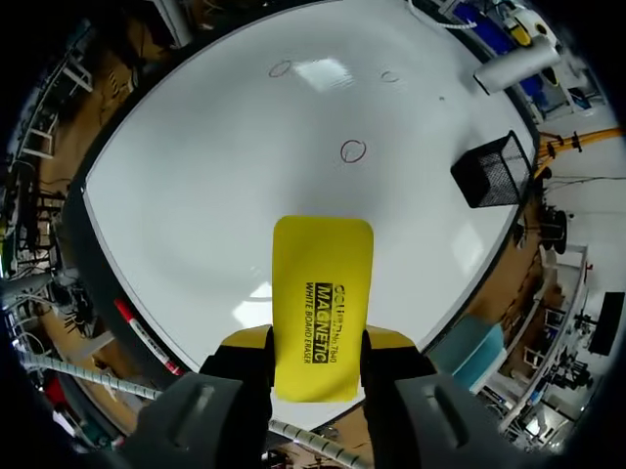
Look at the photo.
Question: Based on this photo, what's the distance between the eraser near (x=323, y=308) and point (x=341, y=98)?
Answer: About 9.8 inches, straight-line.

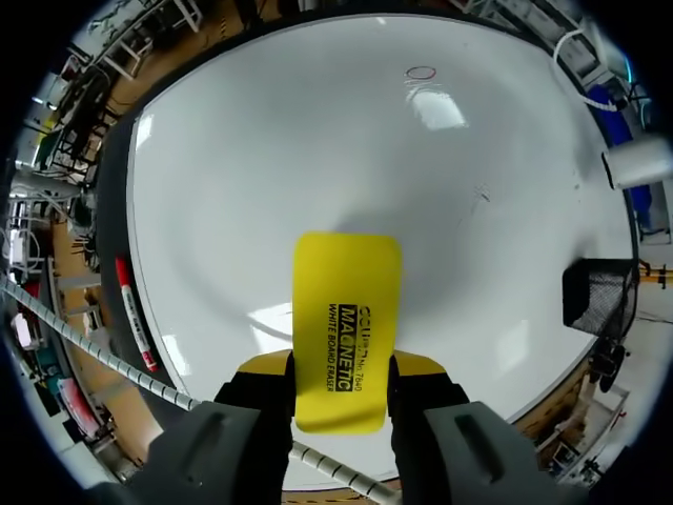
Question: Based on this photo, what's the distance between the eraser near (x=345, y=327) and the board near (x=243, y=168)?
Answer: About 6.2 inches, straight-line.

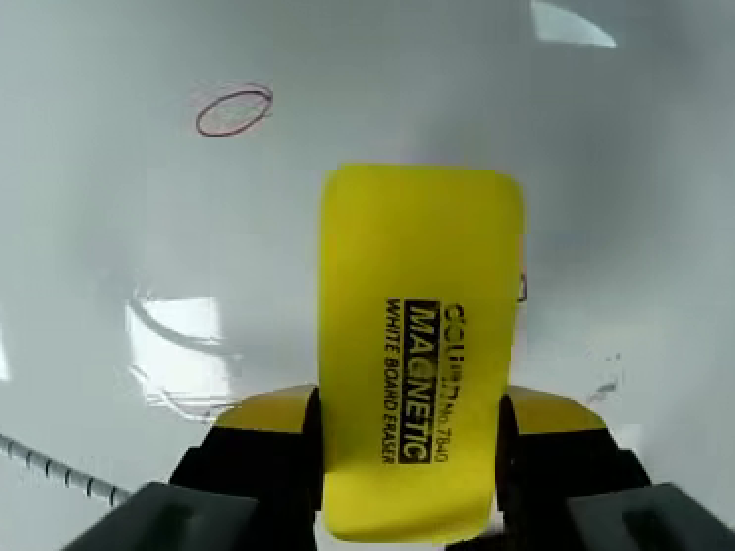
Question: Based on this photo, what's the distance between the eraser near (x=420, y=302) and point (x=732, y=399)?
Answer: About 12.0 inches, straight-line.

